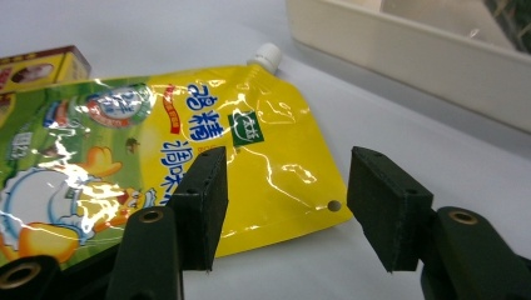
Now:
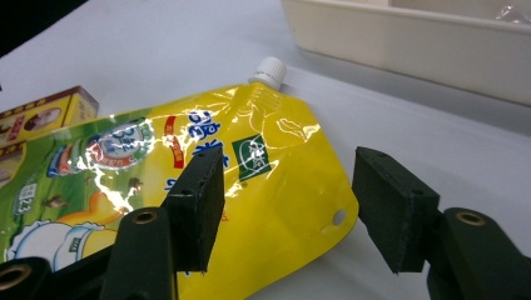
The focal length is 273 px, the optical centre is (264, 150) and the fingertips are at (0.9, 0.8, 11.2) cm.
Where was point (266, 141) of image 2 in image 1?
[259, 117]
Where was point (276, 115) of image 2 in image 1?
[270, 96]
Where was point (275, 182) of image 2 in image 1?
[267, 153]
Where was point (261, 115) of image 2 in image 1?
[256, 94]
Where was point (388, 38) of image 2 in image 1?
[376, 40]
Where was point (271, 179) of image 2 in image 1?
[263, 149]
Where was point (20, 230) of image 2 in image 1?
[14, 174]
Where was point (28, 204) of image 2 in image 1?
[23, 150]
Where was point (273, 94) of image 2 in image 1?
[269, 77]
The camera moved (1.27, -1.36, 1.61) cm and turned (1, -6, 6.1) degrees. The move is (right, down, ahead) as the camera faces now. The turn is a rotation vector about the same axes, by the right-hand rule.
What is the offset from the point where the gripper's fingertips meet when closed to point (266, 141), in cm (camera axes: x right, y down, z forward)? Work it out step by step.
Same point in image 1: (259, 117)
Lens distortion: small
With the camera's turn undone = (259, 117) rotated by (-1, 6, -6.1) degrees = (284, 121)
Parallax in y = 121 - 141 = -20 px
Pixels from centre = 121 - 150 = -29 px
Depth = (focal length * move down - pixels from centre * move ahead) / parallax = (273 * (-1.36) - (-29) * 1.61) / (-20) = (-371.28 - (-46.69)) / (-20) = -324.59 / (-20) = 16.2 cm
Right of the camera = (x - centre x) * depth / focal length = (266 - 264) * 16.2 / 273 = 0.1 cm
Down from the camera = (y - centre y) * depth / focal length = (141 - 150) * 16.2 / 273 = -0.5 cm
Offset = (right, down, depth) - fingertips = (0.1, -0.5, 16.2) - (0.9, 0.8, 11.2) = (-0.8, -1.3, 5.0) cm
Would the fingertips close on that exact spot? no
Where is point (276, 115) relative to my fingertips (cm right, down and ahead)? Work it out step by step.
Same point in image 1: (270, 96)
Lens distortion: small
With the camera's turn undone = (270, 96) rotated by (-1, 6, -6.1) degrees = (293, 99)
Parallax in x = 293 - 276 = 17 px
Pixels from centre = 293 - 264 = 29 px
Depth = (focal length * move right - pixels from centre * move ahead) / parallax = (273 * 1.27 - 29 * 1.61) / 17 = (346.71 - 46.69) / 17 = 300.02 / 17 = 17.6 cm
Right of the camera = (x - centre x) * depth / focal length = (276 - 264) * 17.6 / 273 = 0.8 cm
Down from the camera = (y - centre y) * depth / focal length = (115 - 150) * 17.6 / 273 = -2.3 cm
Offset = (right, down, depth) - fingertips = (0.8, -2.3, 17.6) - (0.9, 0.8, 11.2) = (-0.1, -3.1, 6.4) cm
Would the fingertips close on that exact spot? no
